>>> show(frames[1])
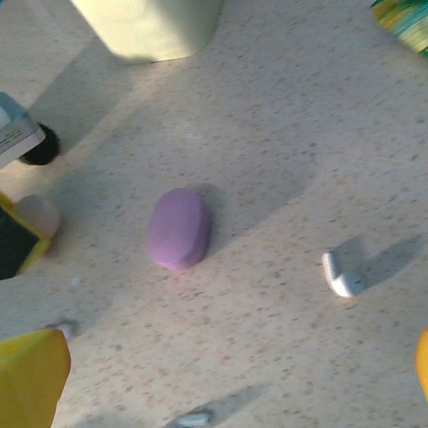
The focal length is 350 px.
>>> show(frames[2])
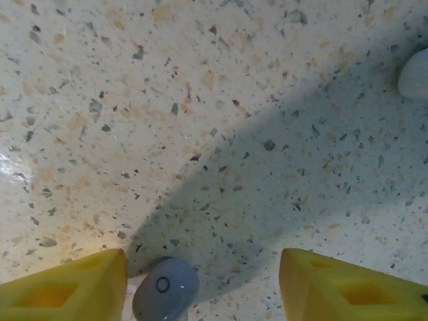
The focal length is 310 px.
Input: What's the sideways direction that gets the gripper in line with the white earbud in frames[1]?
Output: right
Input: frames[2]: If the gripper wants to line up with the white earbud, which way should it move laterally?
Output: right
